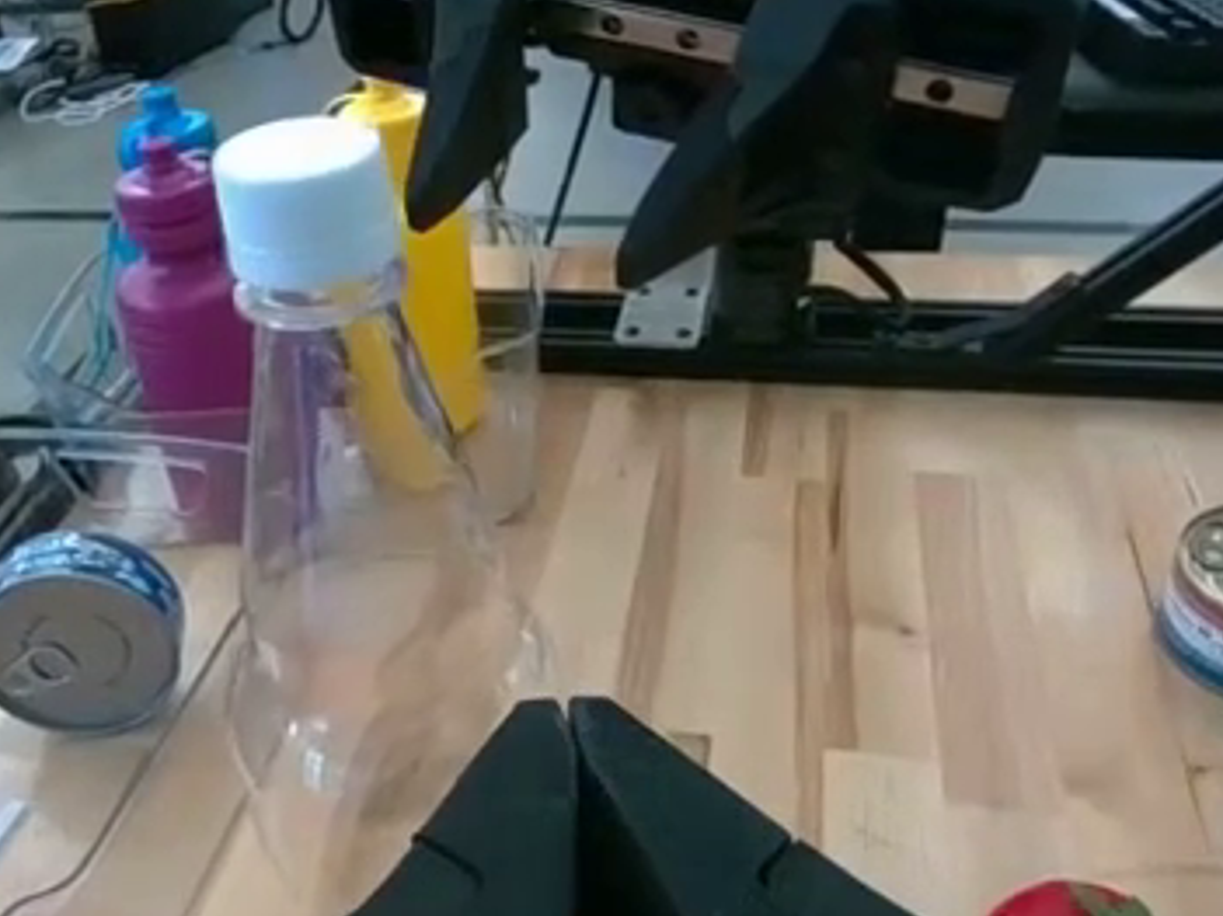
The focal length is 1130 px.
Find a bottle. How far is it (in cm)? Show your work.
Pixel: (189, 339)
Endpoints: (142, 164), (206, 410)
Apparent size = √((206 − 142)² + (410 − 164)²) = 254 px
Real size ≈ 11.3 cm
Depth = focal length × real size / apparent size = 1130 × 11.3 / 254 = 50.3 cm
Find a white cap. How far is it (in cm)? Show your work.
Pixel: (304, 196)
Endpoints: (291, 119), (322, 287)
Apparent size = √((322 − 291)² + (287 − 119)²) = 171 px
Real size ≈ 3.2 cm
Depth = focal length × real size / apparent size = 1130 × 3.2 / 171 = 21.1 cm
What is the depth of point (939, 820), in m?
0.416
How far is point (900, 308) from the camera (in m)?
0.673
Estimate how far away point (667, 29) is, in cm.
27.6
